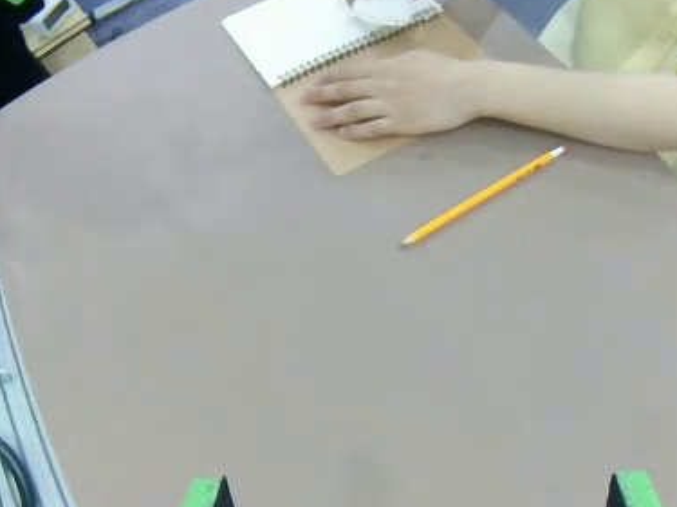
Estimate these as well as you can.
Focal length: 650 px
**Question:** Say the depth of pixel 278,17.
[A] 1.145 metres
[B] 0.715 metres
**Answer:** [B]

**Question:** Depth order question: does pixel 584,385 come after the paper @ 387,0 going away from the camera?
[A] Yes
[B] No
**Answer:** [B]

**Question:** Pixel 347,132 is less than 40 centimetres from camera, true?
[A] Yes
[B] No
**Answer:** [B]

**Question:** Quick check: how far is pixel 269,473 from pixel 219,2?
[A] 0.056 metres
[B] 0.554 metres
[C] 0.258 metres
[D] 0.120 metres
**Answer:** [B]

